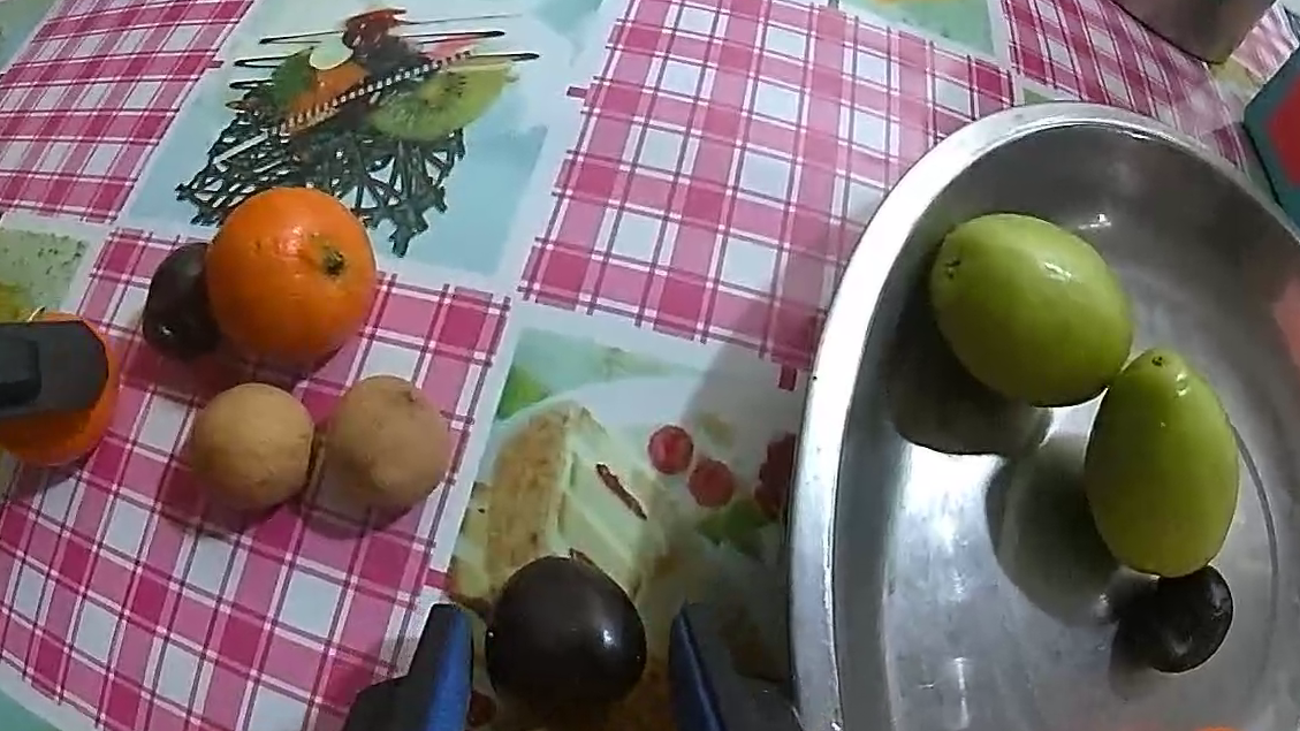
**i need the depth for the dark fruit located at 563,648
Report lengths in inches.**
Roughly 4.5 inches.

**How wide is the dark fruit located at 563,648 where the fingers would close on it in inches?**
I'd estimate 1.1 inches.

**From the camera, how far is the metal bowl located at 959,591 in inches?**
Looks like 5.2 inches.

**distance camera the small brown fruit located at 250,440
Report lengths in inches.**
About 5.0 inches.

